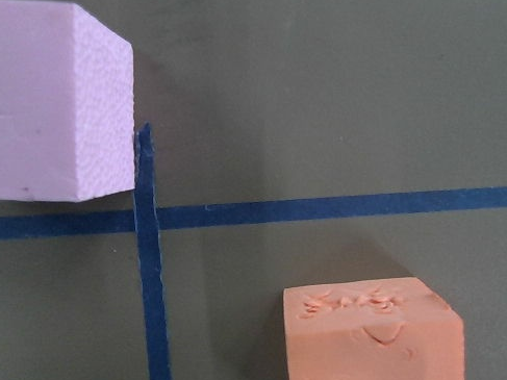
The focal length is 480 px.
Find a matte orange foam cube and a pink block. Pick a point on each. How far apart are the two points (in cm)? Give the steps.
Matte orange foam cube: at (377, 346), depth ≈ 16.5 cm
Pink block: at (61, 68), depth ≈ 14.4 cm
Difference in the image plane ≈ 13.2 cm
Depth difference = 16.5 − 14.4 = 2.1 cm
Total distance = √(difference in the image plane² + depth difference²) = √(13.2² + 2.1²) = 13.4 cm
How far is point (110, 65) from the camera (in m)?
0.175
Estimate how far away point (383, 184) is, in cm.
22.1
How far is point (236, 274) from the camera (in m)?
0.218
